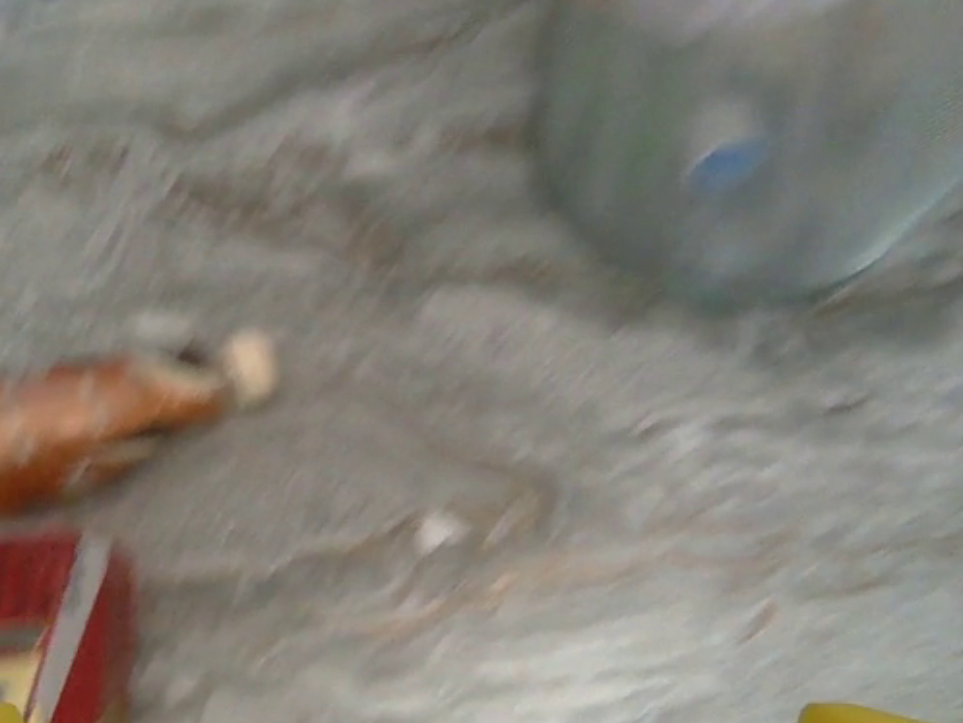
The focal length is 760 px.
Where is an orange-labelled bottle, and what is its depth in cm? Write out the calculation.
Pixel: (6, 444)
Endpoints: (61, 362), (97, 483)
Span in pixels = √((97 - 61)² + (483 - 362)²) = 126 px
True span ≈ 5.4 cm
Depth = focal length · true span / span in pixels = 760 · 5.4 / 126 = 32.6 cm
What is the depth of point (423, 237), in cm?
41.4
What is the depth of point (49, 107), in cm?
44.5
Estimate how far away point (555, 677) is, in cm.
32.7
